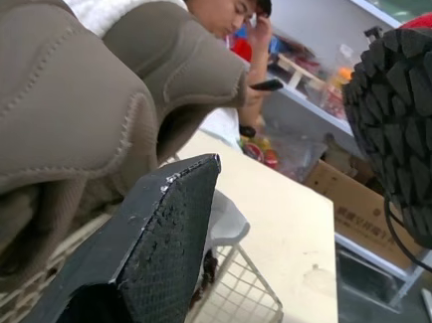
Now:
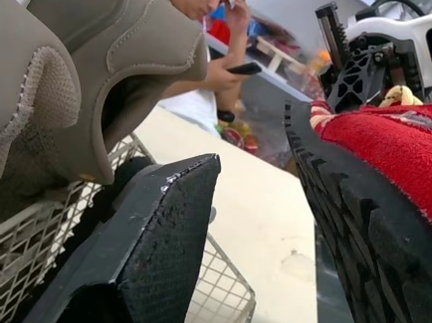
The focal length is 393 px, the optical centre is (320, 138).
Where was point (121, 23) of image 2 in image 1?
[176, 59]
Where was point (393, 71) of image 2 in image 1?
hidden
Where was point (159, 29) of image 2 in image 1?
[208, 63]
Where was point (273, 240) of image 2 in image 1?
[295, 254]
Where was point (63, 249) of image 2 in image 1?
hidden
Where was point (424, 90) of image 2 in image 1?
out of view
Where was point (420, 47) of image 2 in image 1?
out of view
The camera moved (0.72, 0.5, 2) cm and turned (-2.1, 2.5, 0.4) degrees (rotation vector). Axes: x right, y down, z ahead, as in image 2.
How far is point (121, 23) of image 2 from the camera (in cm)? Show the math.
Match in image 1: (176, 59)
Lens distortion: small
With the camera's turn undone = (176, 59) rotated by (2.1, -2.5, -0.4) degrees = (154, 43)
Parallax in x = 154 - 121 = 33 px
Pixels from centre = 154 - 320 = -166 px
Depth = (focal length * move right - pixels from centre * move ahead) / parallax = (393 * 0.72 - (-166) * 2) / 33 = (282.96 - (-332)) / 33 = 614.96 / 33 = 18.6 cm
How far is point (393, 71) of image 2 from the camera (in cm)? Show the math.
Match in image 1: hidden, so can't triangulate
Depth ~ 23.0 cm
